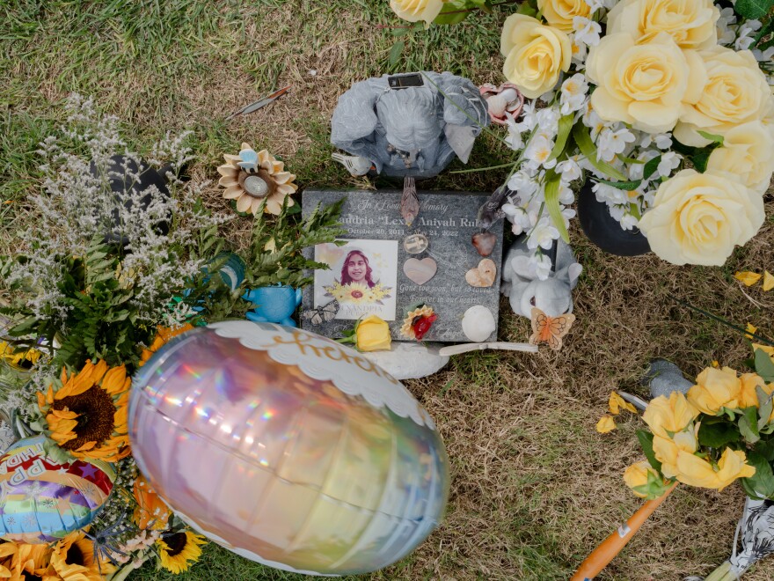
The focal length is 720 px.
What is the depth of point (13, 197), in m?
1.22
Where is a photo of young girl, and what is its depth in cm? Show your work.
Location: (358, 277)
Endpoints: (315, 270), (395, 285)
Size in the image = sqrt((395 - 315)**2 + (285 - 270)**2) = 81 px
True size ~ 12.9 cm
Distance = focal length * true size / size in the image = 720 * 12.9 / 81 = 114.7 cm
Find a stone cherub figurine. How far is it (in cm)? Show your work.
Location: (408, 125)
Endpoints: (331, 141), (485, 111)
Size in the image = sqrt((485 - 331)**2 + (141 - 111)**2) = 157 px
True size ~ 21.4 cm
Distance = focal length * true size / size in the image = 720 * 21.4 / 157 = 98.1 cm
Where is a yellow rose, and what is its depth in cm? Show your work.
Location: (701, 217)
Endpoints: (641, 230), (763, 205)
Size in the image = sqrt((763 - 641)**2 + (230 - 205)**2) = 125 px
True size ~ 10.7 cm
Distance = focal length * true size / size in the image = 720 * 10.7 / 125 = 61.6 cm
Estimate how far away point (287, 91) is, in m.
1.20
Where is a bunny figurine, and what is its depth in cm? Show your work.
Location: (536, 287)
Endpoints: (502, 275), (574, 286)
Size in the image = sqrt((574 - 502)**2 + (286 - 275)**2) = 73 px
True size ~ 10.8 cm
Distance = focal length * true size / size in the image = 720 * 10.8 / 73 = 106.5 cm
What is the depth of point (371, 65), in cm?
119.0
